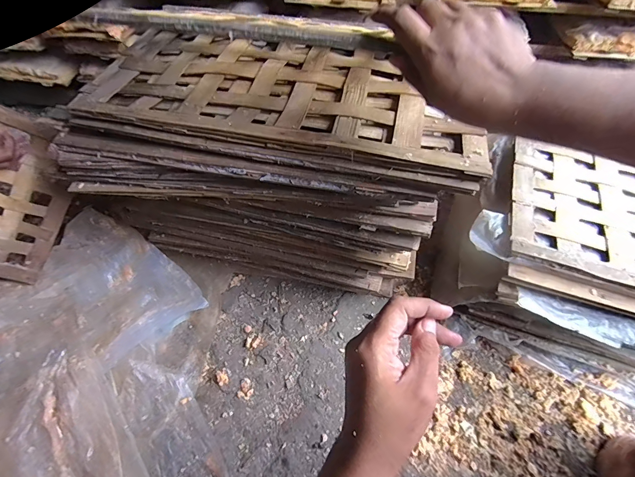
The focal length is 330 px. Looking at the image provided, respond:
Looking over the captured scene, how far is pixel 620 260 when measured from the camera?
509mm

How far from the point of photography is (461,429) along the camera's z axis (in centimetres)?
56.4

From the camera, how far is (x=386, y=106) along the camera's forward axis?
18.28 inches

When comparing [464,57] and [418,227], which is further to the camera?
[418,227]

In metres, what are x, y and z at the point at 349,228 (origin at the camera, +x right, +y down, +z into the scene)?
(0.049, -0.015, 0.516)

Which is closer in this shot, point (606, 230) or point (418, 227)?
point (418, 227)

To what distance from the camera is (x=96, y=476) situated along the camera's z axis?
1.656 feet

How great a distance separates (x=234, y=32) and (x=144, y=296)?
52.2 cm

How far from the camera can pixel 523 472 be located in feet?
1.74

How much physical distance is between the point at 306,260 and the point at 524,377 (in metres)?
0.45

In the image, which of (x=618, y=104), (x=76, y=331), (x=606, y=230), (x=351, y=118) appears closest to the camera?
(x=618, y=104)

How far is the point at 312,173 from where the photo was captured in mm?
418

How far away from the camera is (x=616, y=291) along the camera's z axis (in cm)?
48.7

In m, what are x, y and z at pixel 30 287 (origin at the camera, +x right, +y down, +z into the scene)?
(-0.613, 0.103, 0.709)

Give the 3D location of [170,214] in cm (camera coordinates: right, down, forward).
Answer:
(-28.1, -4.6, 63.7)

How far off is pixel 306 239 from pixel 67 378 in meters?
0.46

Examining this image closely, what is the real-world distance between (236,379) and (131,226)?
0.40m

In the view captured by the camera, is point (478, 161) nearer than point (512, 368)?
Yes

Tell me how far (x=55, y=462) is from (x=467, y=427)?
2.182 ft

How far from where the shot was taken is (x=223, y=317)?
2.288 ft

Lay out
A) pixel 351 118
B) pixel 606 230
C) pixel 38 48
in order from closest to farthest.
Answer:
pixel 351 118 < pixel 606 230 < pixel 38 48

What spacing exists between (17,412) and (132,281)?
27.0cm

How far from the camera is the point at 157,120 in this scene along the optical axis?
424mm
